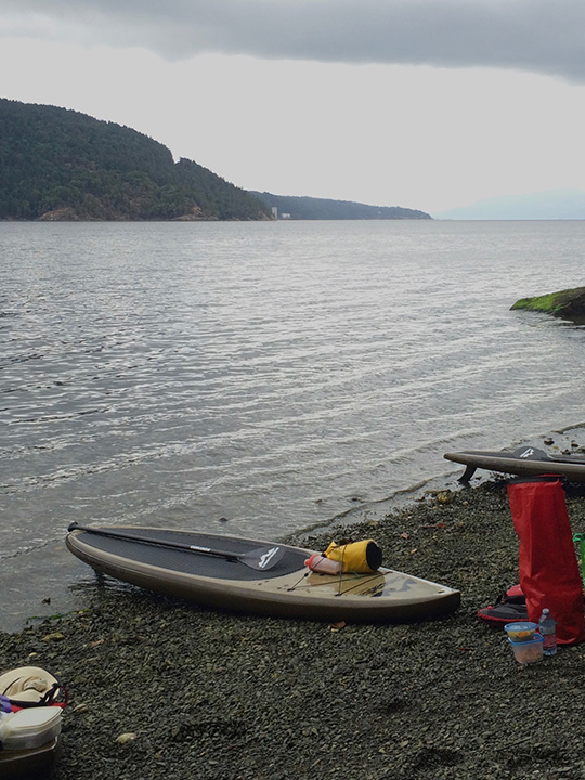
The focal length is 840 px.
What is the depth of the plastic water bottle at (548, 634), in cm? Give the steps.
Edges: (544, 608), (552, 655)
True span ≈ 34.7 cm
Span in pixels = √((552 - 544)² + (655 - 608)²) = 48 px
Distance = focal length · true span / span in pixels = 840 · 34.7 / 48 = 607.3 cm
